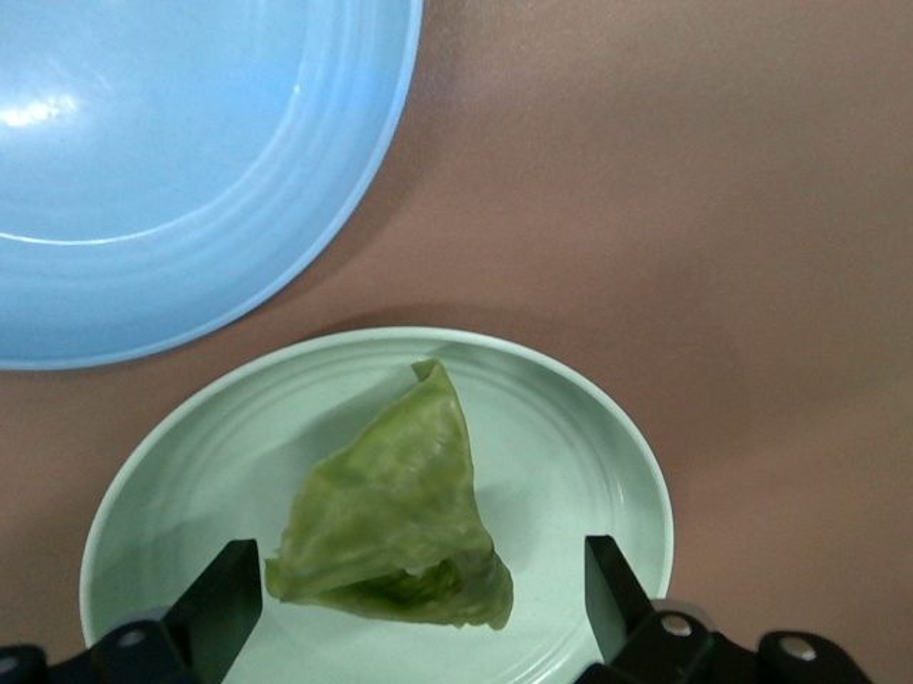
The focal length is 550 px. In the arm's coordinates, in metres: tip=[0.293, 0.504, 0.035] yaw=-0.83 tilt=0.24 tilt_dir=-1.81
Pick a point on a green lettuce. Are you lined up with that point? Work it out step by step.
Green lettuce: pixel (393, 520)
Spot straight below the gripper: (423, 545)
Offset right in the picture ≈ -0.009 m
Offset up in the picture ≈ 0.020 m
Picture right, in the arm's axes = (cos(yaw), sin(yaw)) = (cos(-0.83), sin(-0.83)) = (0.675, -0.738)
Picture up, in the arm's axes = (-sin(yaw), cos(yaw)) = (0.738, 0.675)
Move = offset right · picture right + offset up · picture up = -0.009 · (0.675, -0.738) + 0.020 · (0.738, 0.675) = (0.009, 0.020) m
New position = tip + move = (0.293, 0.504) + (0.009, 0.020) = (0.302, 0.524) m
Distance to move = √(0.009² + 0.020²) = 0.022 m
Lined up (within 0.02 m)? 0.022 ≥ 0.02, so no
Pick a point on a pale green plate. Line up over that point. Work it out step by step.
Pale green plate: pixel (571, 443)
Spot straight below the gripper: (423, 545)
Offset right in the picture ≈ 0.055 m
Offset up in the picture ≈ 0.014 m
Picture right, in the arm's axes = (cos(yaw), sin(yaw)) = (cos(-0.83), sin(-0.83)) = (0.675, -0.738)
Picture up, in the arm's axes = (-sin(yaw), cos(yaw)) = (0.738, 0.675)
Move = offset right · picture right + offset up · picture up = 0.055 · (0.675, -0.738) + 0.014 · (0.738, 0.675) = (0.047, -0.031) m
New position = tip + move = (0.293, 0.504) + (0.047, -0.031) = (0.340, 0.473) m
Distance to move = √(0.047² + (-0.031)²) = 0.056 m
Lined up already (within 0.02 m)? 0.056 ≥ 0.02, so no
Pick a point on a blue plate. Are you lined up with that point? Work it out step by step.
Blue plate: pixel (173, 171)
Spot straight below the gripper: (423, 545)
Offset right in the picture ≈ -0.064 m
Offset up in the picture ≈ 0.107 m
Picture right, in the arm's axes = (cos(yaw), sin(yaw)) = (cos(-0.83), sin(-0.83)) = (0.675, -0.738)
Picture up, in the arm's axes = (-sin(yaw), cos(yaw)) = (0.738, 0.675)
Move = offset right · picture right + offset up · picture up = -0.064 · (0.675, -0.738) + 0.107 · (0.738, 0.675) = (0.036, 0.119) m
New position = tip + move = (0.293, 0.504) + (0.036, 0.119) = (0.329, 0.623) m
Distance to move = √(0.036² + 0.119²) = 0.124 m
Lined up (within 0.02 m)? 0.124 ≥ 0.02, so no
